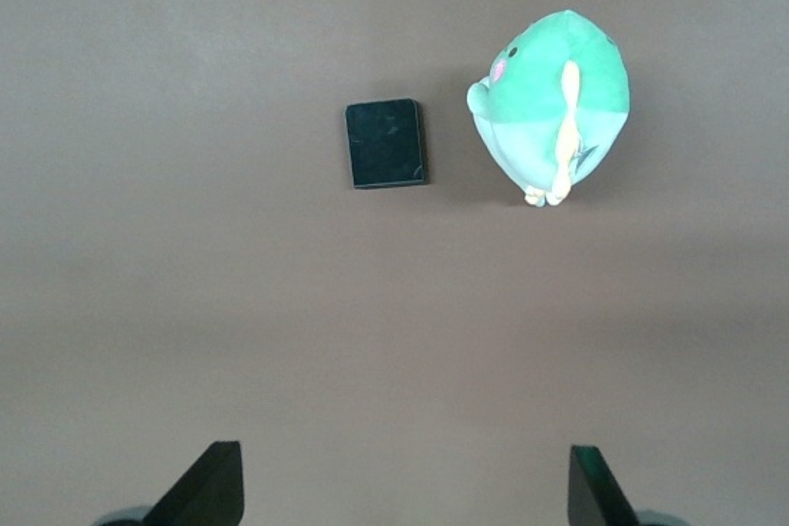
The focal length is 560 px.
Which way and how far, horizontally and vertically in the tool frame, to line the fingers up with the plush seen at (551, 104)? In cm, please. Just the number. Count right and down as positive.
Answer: 8.3, -13.8
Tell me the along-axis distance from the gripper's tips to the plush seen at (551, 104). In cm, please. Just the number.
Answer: 23.1
